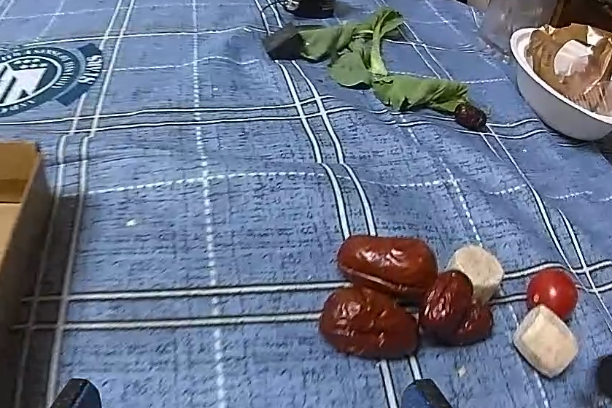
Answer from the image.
Question: Would the centre of the photo get closer to the red tomato @ (551, 289) if the red tomato @ (551, 289) were nudged slightly leftward?
Answer: yes

Question: If the red tomato @ (551, 289) slid sideways at a constant speed, which way, right or left, would get it out of the photo later?
Answer: left

